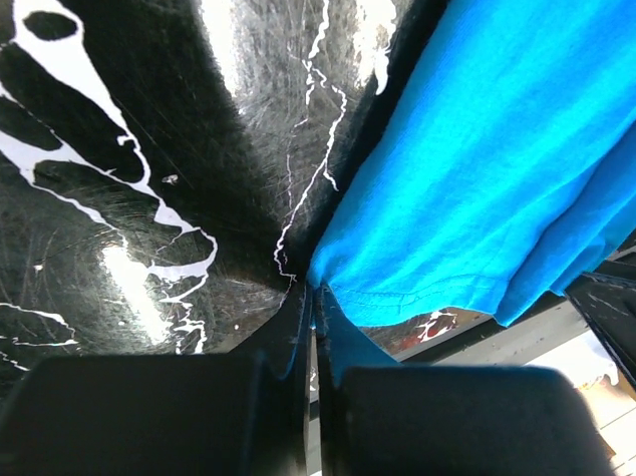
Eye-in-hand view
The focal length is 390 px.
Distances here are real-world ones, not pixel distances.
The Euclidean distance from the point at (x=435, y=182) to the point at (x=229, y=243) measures 0.070 metres.
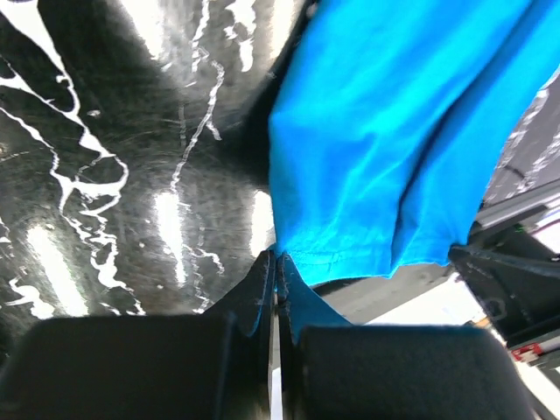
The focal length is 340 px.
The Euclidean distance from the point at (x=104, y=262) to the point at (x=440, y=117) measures 0.220 metres.
